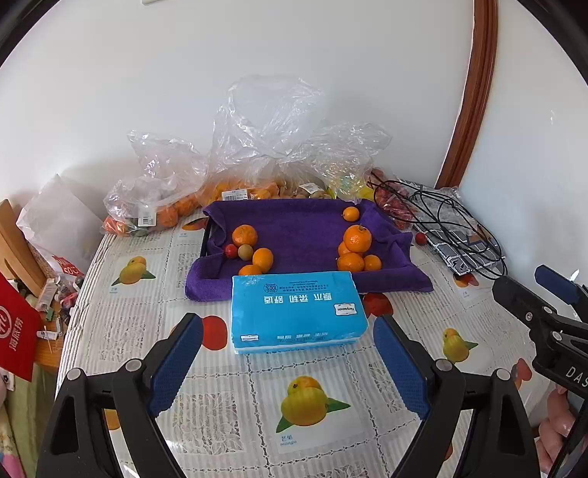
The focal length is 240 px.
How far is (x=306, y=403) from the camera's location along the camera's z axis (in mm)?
218

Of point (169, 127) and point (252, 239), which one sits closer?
point (252, 239)

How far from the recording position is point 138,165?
1.500ft

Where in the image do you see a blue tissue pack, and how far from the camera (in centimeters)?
(296,312), 25.0 centimeters

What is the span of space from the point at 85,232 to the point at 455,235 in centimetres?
89.3

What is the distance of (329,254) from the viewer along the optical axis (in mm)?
408

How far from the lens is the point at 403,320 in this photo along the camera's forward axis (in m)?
0.315

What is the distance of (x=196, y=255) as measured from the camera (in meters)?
0.383

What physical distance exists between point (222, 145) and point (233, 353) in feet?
1.012

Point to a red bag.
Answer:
[8, 331]

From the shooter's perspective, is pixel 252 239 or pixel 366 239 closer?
pixel 366 239

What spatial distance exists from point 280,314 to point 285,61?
1.574 ft

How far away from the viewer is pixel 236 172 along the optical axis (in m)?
0.430

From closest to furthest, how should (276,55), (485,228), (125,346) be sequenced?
(125,346) → (276,55) → (485,228)

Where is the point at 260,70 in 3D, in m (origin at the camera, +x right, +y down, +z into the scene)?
(-0.067, -0.353, 0.400)

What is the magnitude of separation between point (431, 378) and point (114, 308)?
0.400 metres

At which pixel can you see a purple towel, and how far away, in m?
(300,231), 0.450 m

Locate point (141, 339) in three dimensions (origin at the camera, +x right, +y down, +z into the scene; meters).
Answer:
(-0.209, 0.135, 0.252)

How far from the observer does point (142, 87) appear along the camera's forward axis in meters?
0.347

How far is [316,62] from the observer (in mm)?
406
